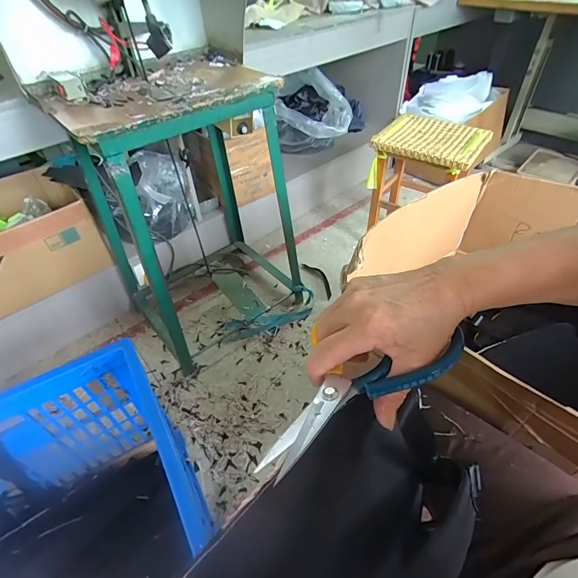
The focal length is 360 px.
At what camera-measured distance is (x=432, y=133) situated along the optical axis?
129.8 centimetres

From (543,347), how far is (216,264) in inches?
48.11

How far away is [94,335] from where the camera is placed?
133.2 cm

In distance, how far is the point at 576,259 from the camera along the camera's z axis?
0.880 ft

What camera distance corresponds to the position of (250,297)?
131.7cm

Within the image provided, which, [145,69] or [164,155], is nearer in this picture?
[145,69]

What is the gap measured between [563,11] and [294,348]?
1657 mm

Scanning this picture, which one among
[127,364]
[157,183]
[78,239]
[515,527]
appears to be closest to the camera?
[515,527]

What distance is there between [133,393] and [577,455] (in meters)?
0.80

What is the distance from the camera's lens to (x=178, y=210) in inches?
52.23

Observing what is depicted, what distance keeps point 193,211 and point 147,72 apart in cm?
56.4

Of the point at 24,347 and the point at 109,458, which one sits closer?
the point at 109,458

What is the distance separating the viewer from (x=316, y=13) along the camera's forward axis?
1.51 meters

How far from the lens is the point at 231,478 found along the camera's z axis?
96.3 centimetres

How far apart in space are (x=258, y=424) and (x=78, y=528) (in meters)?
0.48

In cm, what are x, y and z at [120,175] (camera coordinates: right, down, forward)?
(-34.8, -23.5, 74.3)

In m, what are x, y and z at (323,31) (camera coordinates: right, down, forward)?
(0.130, -0.973, 1.358)

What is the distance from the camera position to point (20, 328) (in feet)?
3.82

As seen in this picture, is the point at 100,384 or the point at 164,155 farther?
the point at 164,155

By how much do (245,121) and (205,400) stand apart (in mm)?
834

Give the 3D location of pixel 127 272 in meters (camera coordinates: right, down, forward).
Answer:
(-0.587, -0.060, 1.303)

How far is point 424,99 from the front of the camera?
6.207 ft

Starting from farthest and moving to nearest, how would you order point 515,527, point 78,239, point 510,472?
point 78,239 > point 510,472 > point 515,527
